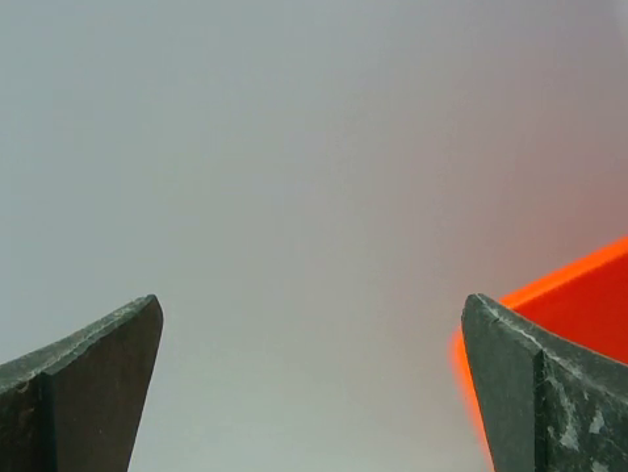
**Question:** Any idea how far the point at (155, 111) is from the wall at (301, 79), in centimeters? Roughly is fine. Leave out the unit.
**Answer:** 15

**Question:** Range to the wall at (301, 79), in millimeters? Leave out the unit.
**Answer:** 506

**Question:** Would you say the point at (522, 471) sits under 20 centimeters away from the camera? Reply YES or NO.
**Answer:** YES.

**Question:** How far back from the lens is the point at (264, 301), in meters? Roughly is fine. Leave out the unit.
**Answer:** 0.60

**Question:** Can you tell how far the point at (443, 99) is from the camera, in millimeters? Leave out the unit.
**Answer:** 515

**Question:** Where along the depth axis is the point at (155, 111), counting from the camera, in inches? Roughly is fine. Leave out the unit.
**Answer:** 20

